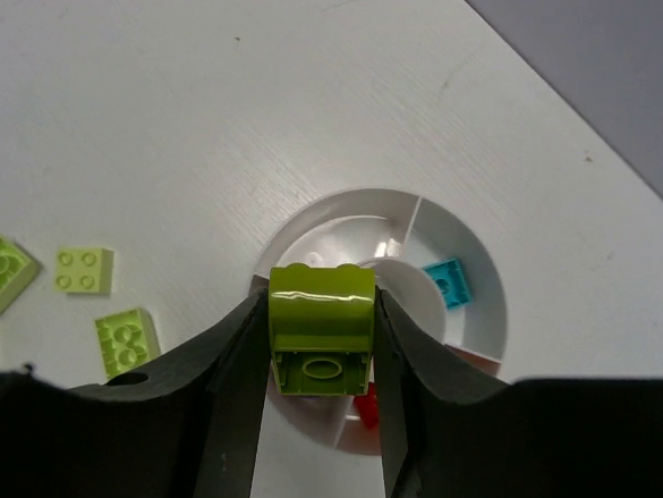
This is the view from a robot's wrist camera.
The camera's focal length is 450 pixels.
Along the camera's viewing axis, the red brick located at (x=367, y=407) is 249 mm out.
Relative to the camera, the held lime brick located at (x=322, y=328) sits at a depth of 133 mm.
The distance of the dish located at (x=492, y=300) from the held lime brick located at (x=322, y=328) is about 158 mm.
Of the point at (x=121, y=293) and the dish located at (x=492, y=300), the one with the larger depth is the point at (x=121, y=293).
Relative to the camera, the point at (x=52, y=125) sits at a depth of 345 mm.
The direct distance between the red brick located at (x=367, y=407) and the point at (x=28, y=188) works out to 297 mm.
